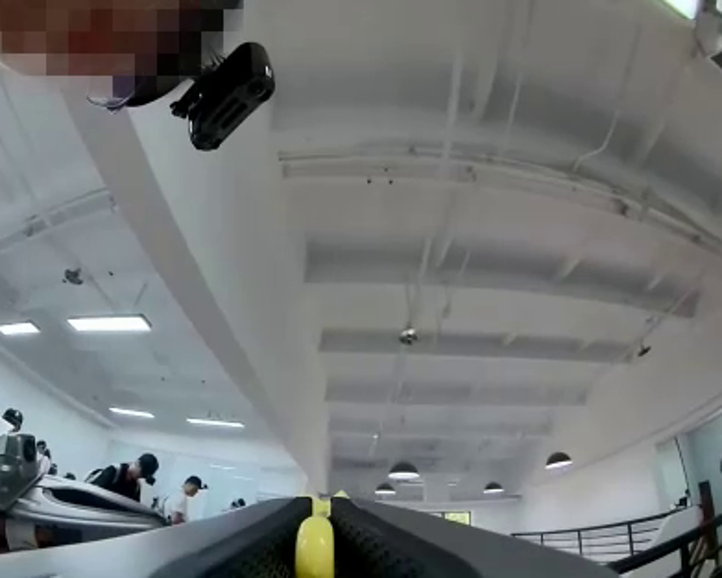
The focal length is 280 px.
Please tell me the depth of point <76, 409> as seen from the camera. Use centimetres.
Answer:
435.0cm.
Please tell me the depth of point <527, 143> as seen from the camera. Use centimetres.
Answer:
195.8cm.
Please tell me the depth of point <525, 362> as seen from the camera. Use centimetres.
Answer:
447.4cm.
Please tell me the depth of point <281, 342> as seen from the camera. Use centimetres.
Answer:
232.1cm.
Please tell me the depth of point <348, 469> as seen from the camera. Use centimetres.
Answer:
694.3cm.
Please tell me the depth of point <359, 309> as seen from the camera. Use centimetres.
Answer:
364.7cm.
